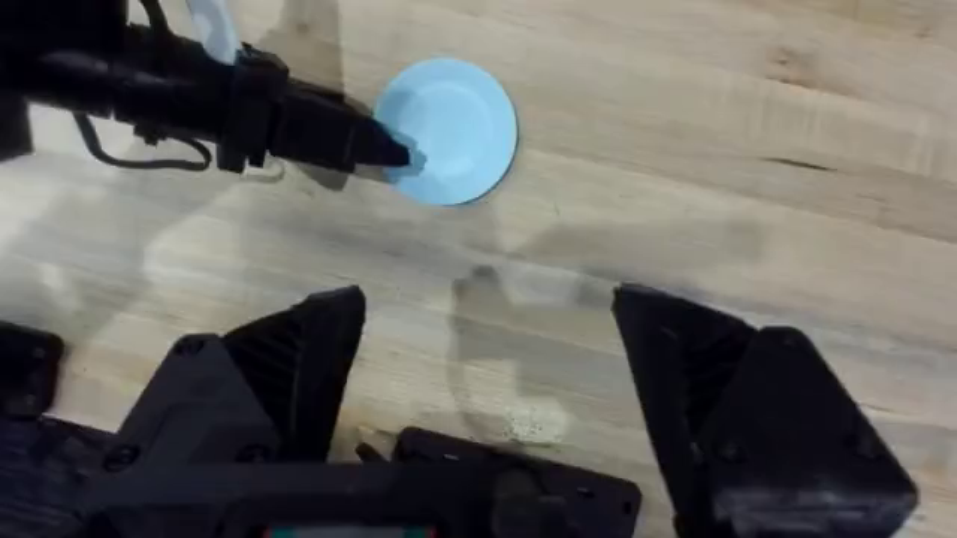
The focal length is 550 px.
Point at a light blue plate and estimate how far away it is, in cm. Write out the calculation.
Position in the image: (443, 106)
Edge pixels: (433, 60), (463, 202)
Size in the image = √((463 - 433)² + (202 - 60)²) = 145 px
Real size ≈ 11.3 cm
Depth = focal length · real size / size in the image = 550 · 11.3 / 145 = 42.9 cm
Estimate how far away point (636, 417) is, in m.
0.439
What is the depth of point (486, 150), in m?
0.429
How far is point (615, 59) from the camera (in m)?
0.426
